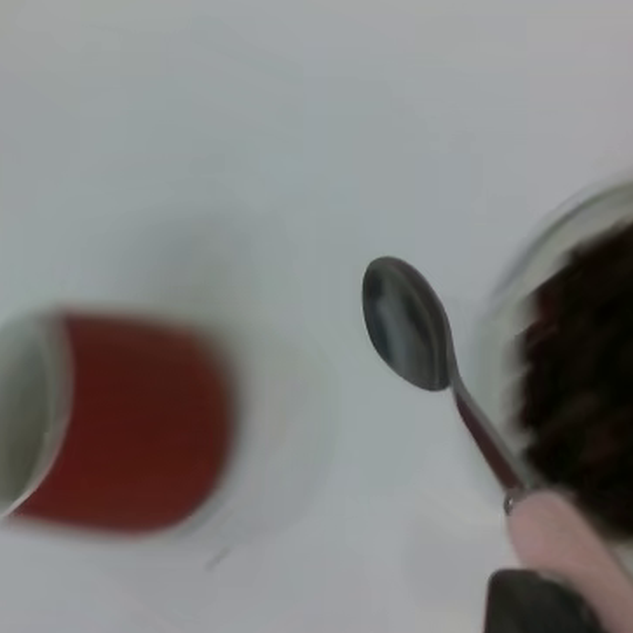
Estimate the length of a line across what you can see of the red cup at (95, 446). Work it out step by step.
Physical size ~ 8.3 cm
Endpoints: (83, 526), (115, 317)
Size in the image = sqrt((115 - 83)**2 + (526 - 317)**2) = 211 px
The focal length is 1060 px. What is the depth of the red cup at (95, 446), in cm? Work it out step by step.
Distance from the camera = focal length * physical size / size in the image = 1060 * 8.3 / 211 = 41.7 cm
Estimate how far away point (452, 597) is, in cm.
35.6
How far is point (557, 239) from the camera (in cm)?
27.2
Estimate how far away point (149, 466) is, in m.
0.420
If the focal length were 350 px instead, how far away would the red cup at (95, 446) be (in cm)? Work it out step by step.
Distance from the camera = focal length * physical size / size in the image = 350 * 8.3 / 211 = 13.8 cm
